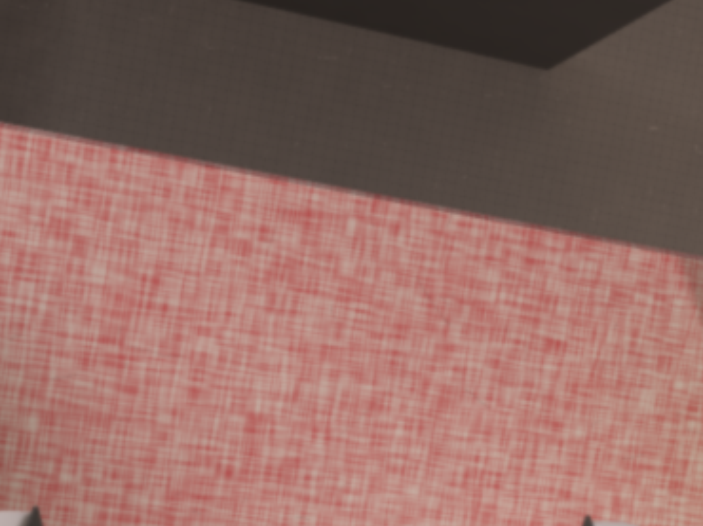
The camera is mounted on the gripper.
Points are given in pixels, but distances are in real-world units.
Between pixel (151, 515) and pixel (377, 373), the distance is 0.093 m.
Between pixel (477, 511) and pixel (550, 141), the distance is 0.796 m.
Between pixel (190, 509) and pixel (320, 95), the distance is 0.753 m.
